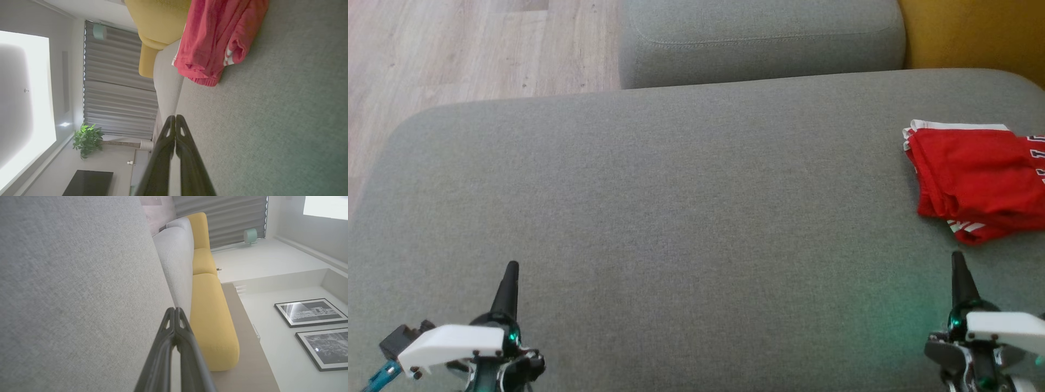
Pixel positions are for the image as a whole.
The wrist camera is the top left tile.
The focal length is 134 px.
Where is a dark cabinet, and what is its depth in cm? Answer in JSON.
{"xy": [87, 182], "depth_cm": 255.3}
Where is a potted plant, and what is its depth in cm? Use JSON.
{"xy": [87, 138], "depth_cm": 329.6}
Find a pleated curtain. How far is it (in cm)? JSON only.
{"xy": [119, 81], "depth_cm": 373.4}
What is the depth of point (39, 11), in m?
2.084
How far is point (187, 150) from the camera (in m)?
0.070
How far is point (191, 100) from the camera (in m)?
0.308
